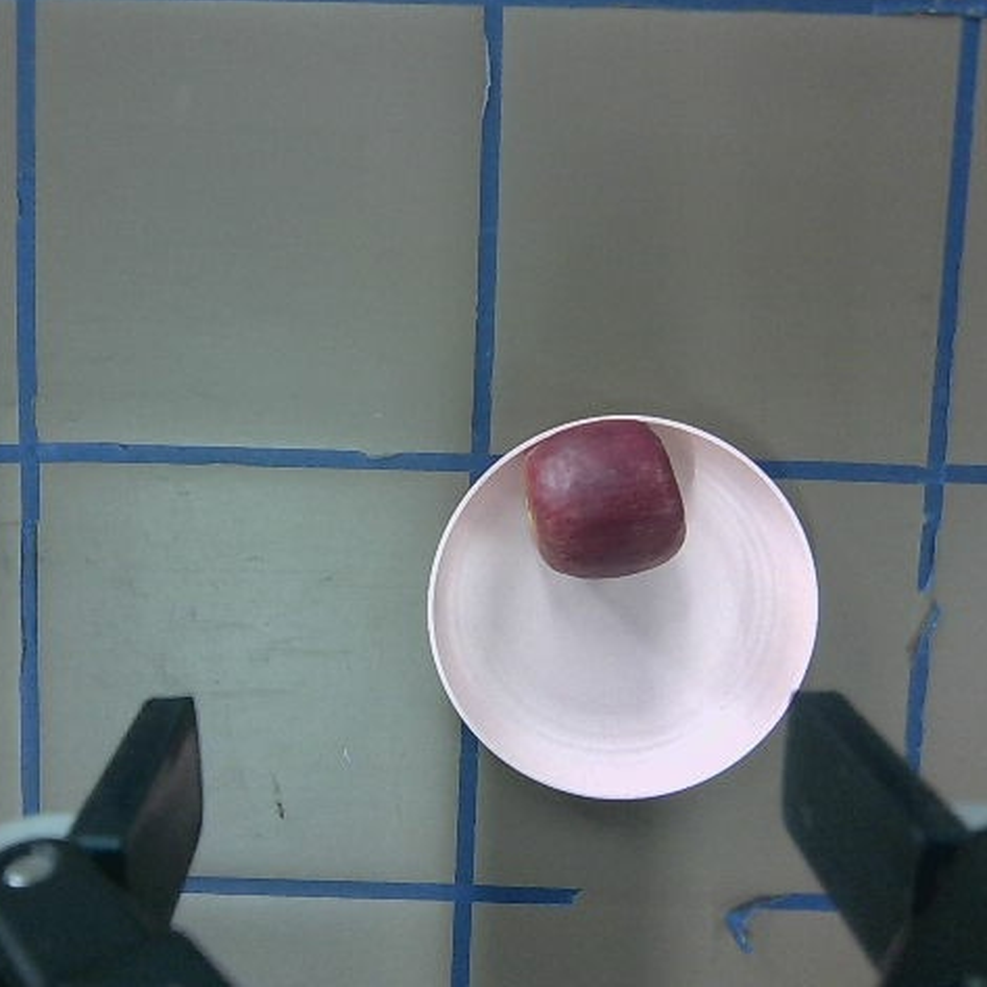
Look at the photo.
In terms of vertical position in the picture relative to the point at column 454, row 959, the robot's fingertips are further up.
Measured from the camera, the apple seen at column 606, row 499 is 44.4 cm away.
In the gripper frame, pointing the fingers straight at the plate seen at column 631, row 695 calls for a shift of 9.4 cm right and 14.8 cm down.
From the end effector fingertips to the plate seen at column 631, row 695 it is 38.5 cm.
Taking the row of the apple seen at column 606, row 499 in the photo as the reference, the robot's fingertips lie below it.
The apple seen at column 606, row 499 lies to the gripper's right.
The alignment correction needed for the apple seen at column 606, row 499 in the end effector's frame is 6.7 cm right and 2.8 cm down.
